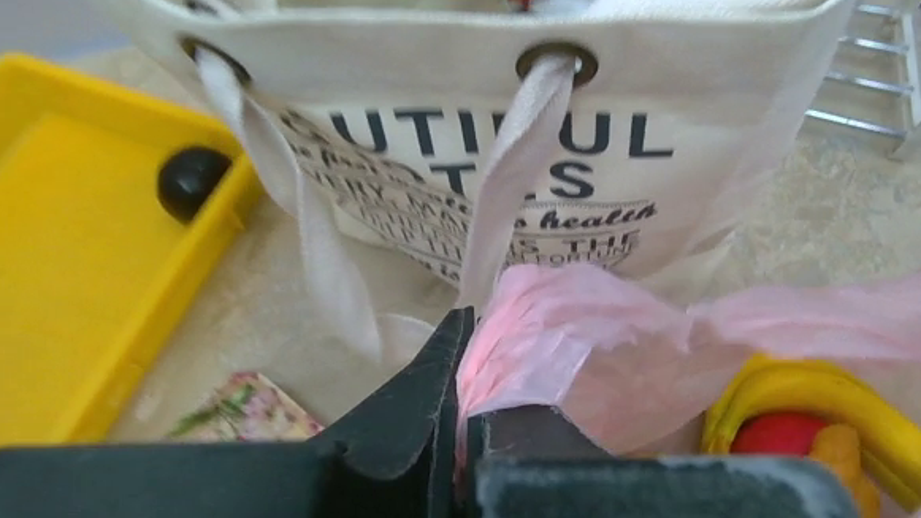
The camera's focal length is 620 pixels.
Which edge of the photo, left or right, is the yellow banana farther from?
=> left
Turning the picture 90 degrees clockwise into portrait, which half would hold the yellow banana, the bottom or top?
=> bottom
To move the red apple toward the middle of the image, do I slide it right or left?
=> left
